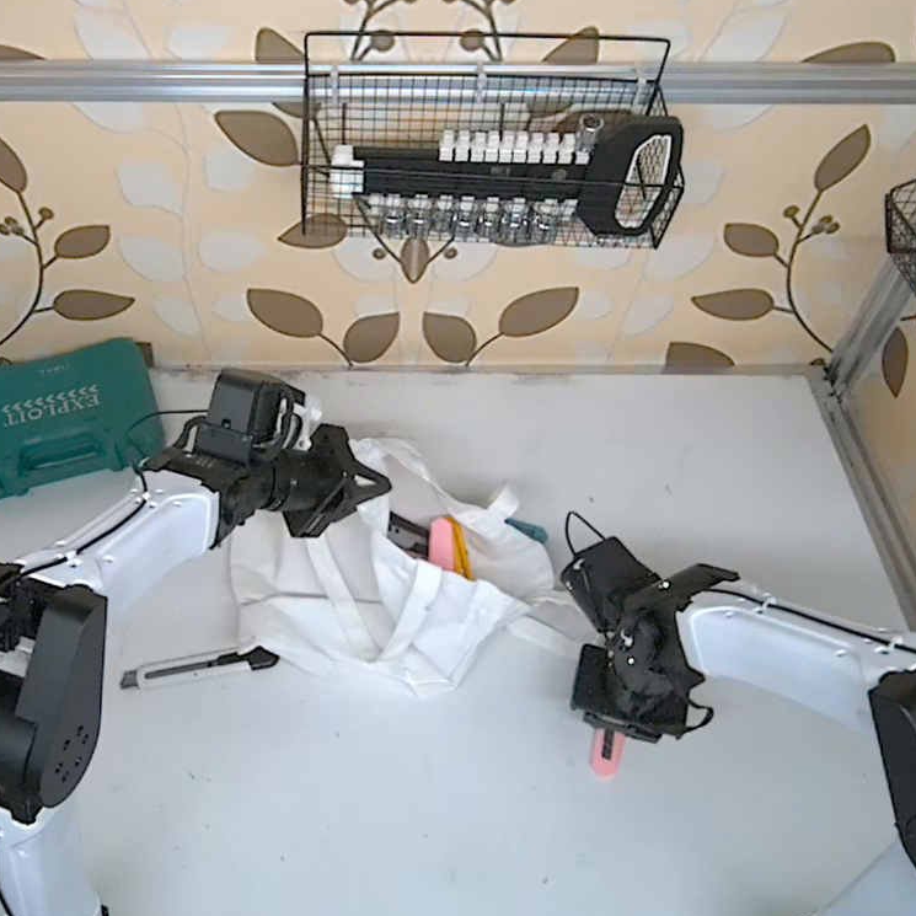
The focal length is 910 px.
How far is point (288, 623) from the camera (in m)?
0.938
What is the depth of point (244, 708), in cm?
93.7
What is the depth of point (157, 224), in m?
1.085
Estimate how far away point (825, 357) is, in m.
1.262
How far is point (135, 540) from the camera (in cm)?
59.7
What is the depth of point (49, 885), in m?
0.591
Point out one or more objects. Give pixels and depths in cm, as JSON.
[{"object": "silver black utility knife", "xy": [212, 660], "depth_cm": 95.5}, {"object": "green plastic tool case", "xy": [89, 410], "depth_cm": 112.2}, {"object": "black socket bit holder", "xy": [459, 187], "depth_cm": 87.0}]
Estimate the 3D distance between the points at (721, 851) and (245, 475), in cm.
57.8
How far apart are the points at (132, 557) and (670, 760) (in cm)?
60.2
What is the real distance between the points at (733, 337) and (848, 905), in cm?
79.9
